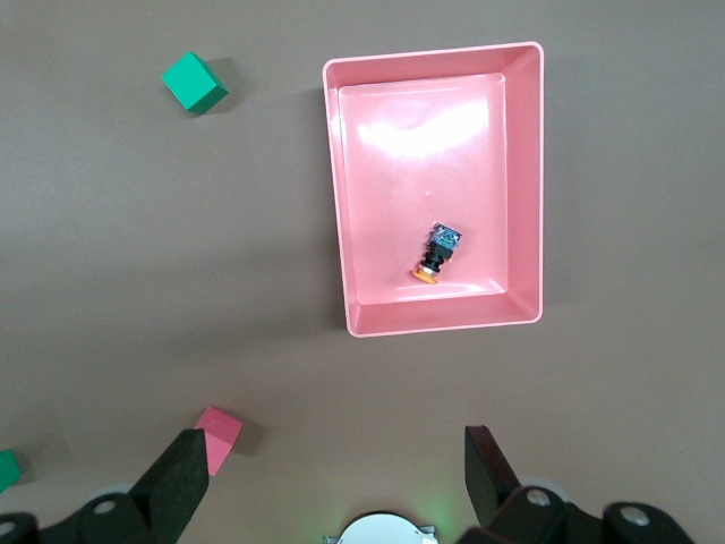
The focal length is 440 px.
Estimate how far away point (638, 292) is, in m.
0.628
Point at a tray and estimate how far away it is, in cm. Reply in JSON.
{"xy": [341, 205], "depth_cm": 53.6}
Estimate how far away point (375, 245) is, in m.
0.613
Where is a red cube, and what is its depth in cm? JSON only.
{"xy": [218, 438], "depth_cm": 62.7}
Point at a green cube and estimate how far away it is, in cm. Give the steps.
Pixel: (193, 82)
Edge pixels: (176, 99), (211, 70)
Size in the image = sqrt((211 - 176)**2 + (99 - 70)**2) = 45 px
Real size ~ 5.5 cm
Depth = focal length * real size / size in the image = 440 * 5.5 / 45 = 53.8 cm
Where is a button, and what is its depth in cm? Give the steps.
Pixel: (437, 254)
Edge pixels: (425, 280), (448, 228)
Size in the image = sqrt((448 - 425)**2 + (280 - 228)**2) = 57 px
Real size ~ 7.6 cm
Depth = focal length * real size / size in the image = 440 * 7.6 / 57 = 58.7 cm
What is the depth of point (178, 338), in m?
0.647
